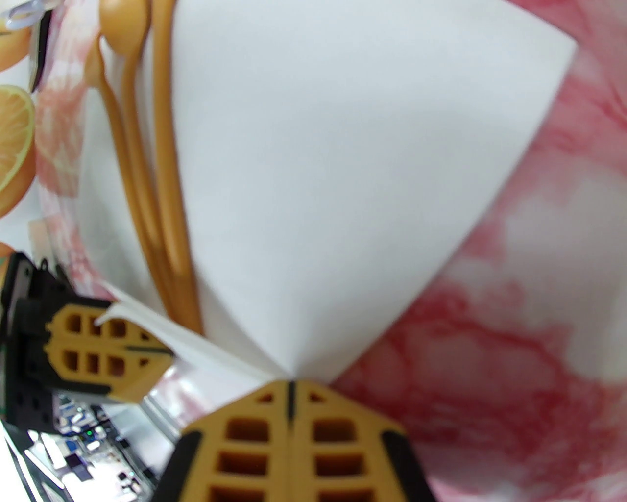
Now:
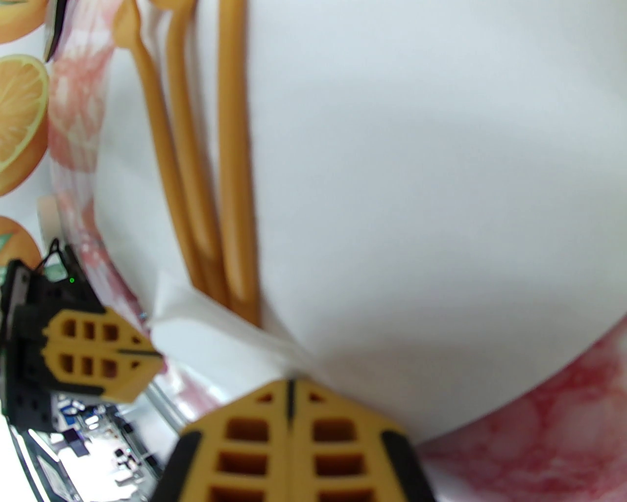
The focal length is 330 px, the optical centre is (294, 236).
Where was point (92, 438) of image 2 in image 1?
[95, 462]
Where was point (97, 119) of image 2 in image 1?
[77, 147]
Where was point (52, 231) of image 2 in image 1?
[43, 251]
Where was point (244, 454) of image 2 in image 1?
on the gripper
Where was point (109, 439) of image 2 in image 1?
[112, 463]
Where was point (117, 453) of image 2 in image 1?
[121, 476]
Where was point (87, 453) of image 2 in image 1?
[90, 477]
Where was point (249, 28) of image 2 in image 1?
[173, 74]
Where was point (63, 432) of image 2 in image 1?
[66, 457]
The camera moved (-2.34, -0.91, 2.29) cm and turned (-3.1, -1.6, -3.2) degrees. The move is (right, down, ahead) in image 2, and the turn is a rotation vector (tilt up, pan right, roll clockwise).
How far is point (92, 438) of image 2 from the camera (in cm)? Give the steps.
Same point in image 1: (95, 462)
Lens distortion: too large to triangulate
Depth by eye ≈ 256.2 cm
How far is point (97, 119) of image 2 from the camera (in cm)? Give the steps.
Same point in image 1: (77, 147)
Lens distortion: too large to triangulate
Depth by eye ≈ 17.4 cm
